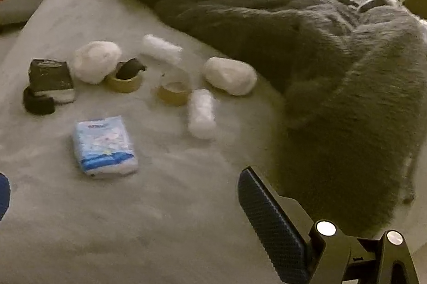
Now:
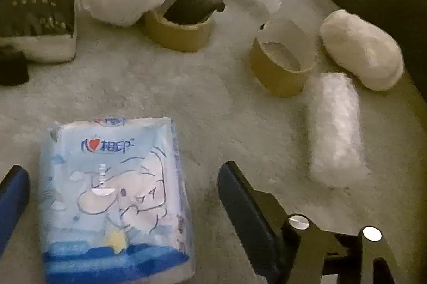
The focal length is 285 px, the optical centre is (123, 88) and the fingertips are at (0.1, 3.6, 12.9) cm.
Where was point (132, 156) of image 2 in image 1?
[108, 128]
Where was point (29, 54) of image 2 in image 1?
[55, 98]
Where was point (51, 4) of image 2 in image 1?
[60, 74]
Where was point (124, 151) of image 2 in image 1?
[105, 127]
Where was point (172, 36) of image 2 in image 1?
[120, 85]
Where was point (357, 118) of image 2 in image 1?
[212, 106]
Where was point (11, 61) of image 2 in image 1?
[46, 101]
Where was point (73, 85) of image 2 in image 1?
[76, 111]
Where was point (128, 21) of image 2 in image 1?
[98, 81]
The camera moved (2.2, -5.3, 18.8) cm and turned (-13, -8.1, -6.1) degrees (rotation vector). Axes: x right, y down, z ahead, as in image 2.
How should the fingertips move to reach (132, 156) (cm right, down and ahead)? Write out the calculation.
Match in image 1: (108, 128)
Lens distortion: small
Corrected for the turn = (108, 128) rotated by (13, 8.1, 6.1) degrees = (148, 63)
Disparity in y = 63 - 156 = -93 px
Pixels from centre = 63 - 88 = -25 px
Depth = (focal length × move down - pixels from centre × move ahead) / disparity = (285 × (-5.3) - (-25) × 18.8) / (-93) = (-1510.5 - (-470)) / (-93) = -1040.5 / (-93) = 11.2 cm
Right of the camera = (x - centre x) × depth / focal length = (132 - 123) × 11.2 / 285 = 0.4 cm
Down from the camera = (y - centre y) × depth / focal length = (156 - 88) × 11.2 / 285 = 2.7 cm
Offset = (right, down, depth) - fingertips = (0.4, 2.7, 11.2) - (0.1, 3.6, 12.9) = (0.3, -0.9, -1.7) cm
Between the fingers? maybe
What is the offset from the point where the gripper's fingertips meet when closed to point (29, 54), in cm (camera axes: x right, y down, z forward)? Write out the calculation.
Match in image 1: (55, 98)
Lens distortion: small
Corrected for the turn = (55, 98) rotated by (13, 8.1, 6.1) degrees = (98, 28)
Disparity in x = 98 - 29 = 69 px
Pixels from centre = 98 - 123 = -25 px
Depth = (focal length × move right - pixels from centre × move ahead) / disparity = (285 × 2.2 - (-25) × 18.8) / 69 = (627 - (-470)) / 69 = 1097 / 69 = 15.9 cm
Right of the camera ≈ -5.5 cm
Down from the camera ≈ -2.0 cm
Offset = (right, down, depth) - fingertips = (-5.5, -2.0, 15.9) - (0.1, 3.6, 12.9) = (-5.6, -5.6, 3.0) cm
Between the fingers? no
